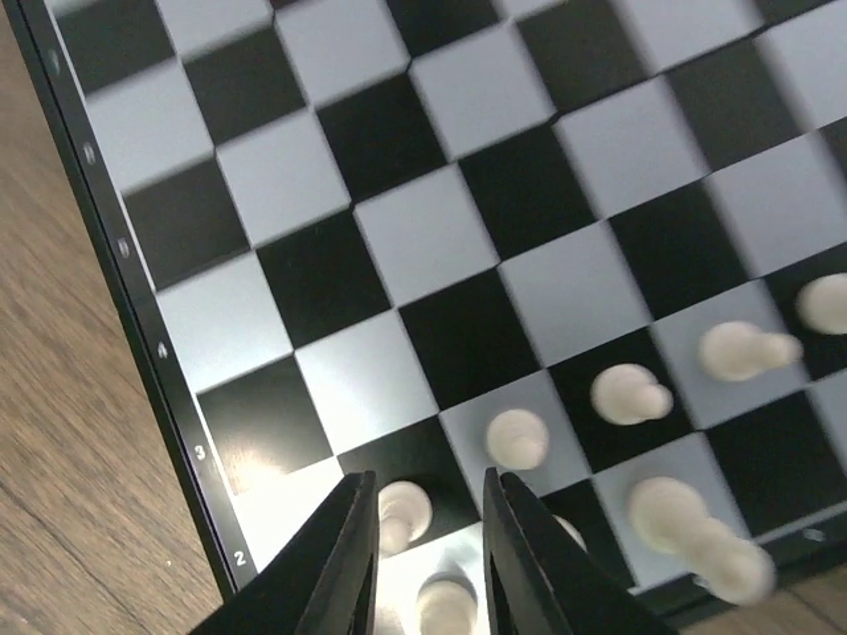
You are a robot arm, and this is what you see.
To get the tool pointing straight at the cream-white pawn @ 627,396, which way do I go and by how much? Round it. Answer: Right by 5cm, then up by 0cm.
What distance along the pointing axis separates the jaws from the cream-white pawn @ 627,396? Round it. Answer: 3cm.
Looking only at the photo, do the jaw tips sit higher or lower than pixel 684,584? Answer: Higher.
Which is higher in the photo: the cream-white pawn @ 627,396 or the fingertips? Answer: The cream-white pawn @ 627,396.
